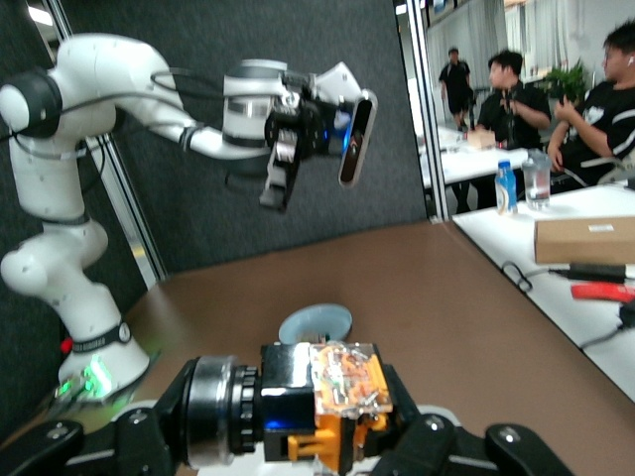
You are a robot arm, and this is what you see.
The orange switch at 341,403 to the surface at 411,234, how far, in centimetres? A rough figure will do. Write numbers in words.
one hundred thirty-four centimetres
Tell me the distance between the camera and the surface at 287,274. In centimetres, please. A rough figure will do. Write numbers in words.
one hundred thirty-four centimetres
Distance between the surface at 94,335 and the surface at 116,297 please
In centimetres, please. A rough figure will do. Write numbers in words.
fifty-eight centimetres
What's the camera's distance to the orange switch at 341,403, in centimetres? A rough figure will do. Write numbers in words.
twelve centimetres
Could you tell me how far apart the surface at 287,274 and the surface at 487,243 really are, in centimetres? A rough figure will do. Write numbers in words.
sixty-six centimetres
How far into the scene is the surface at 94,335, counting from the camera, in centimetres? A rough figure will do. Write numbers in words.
eighty-six centimetres
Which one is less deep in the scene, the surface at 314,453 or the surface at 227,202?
the surface at 314,453
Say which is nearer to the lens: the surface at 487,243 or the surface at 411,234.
the surface at 487,243
